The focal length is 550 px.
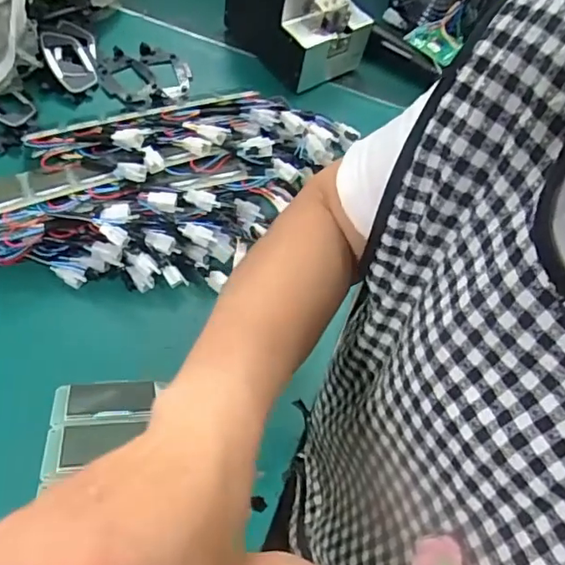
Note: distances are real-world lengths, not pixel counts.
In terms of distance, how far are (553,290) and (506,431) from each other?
0.213 ft

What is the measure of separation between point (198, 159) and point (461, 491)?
0.46m

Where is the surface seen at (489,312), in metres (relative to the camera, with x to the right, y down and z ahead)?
(0.089, 0.013, 0.248)

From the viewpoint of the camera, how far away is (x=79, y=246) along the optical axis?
0.59 meters

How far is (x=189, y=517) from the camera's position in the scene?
18.4 centimetres

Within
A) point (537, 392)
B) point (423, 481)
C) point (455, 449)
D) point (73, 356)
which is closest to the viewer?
point (537, 392)

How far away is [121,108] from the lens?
72.9 cm

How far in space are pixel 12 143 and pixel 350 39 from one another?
0.47 metres

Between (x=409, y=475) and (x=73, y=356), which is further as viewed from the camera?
(x=73, y=356)

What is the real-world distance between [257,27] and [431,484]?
2.443ft

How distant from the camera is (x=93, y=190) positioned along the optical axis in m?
0.58

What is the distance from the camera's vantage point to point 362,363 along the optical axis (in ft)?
1.21

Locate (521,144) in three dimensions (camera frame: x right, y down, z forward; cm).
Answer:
(10.3, -6.0, 25.0)

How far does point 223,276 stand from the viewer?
1.953 ft

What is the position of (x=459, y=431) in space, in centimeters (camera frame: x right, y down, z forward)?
(8.1, 6.9, 26.4)

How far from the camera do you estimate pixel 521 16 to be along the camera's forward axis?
0.860ft

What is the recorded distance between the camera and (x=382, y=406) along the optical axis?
1.056ft

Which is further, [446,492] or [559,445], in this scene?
[446,492]

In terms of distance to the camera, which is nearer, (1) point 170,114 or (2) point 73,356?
(2) point 73,356

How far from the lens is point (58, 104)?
2.344 feet

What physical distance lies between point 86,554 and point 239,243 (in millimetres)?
461

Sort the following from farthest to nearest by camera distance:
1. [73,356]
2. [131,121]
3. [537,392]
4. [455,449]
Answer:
[131,121], [73,356], [455,449], [537,392]

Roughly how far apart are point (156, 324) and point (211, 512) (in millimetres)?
402
